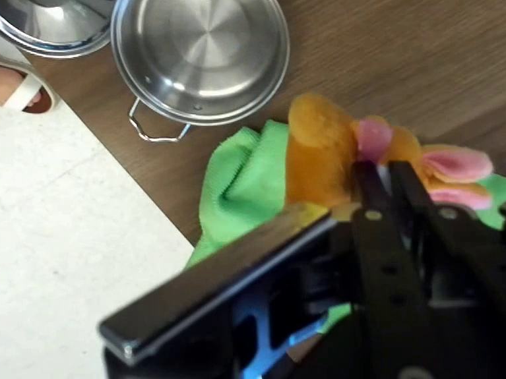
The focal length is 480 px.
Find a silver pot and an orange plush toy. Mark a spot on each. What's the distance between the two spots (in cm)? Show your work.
Silver pot: pixel (199, 33), depth ≈ 29.9 cm
Orange plush toy: pixel (334, 140), depth ≈ 17.1 cm
Offset in the image plane ≈ 10.1 cm
Depth offset = 29.9 − 17.1 = 12.8 cm
Total distance = √(offset in the image plane² + depth offset²) = √(10.1² + 12.8²) = 16.3 cm
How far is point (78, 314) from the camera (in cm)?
138.5
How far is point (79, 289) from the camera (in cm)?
134.1
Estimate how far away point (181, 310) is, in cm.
9.1
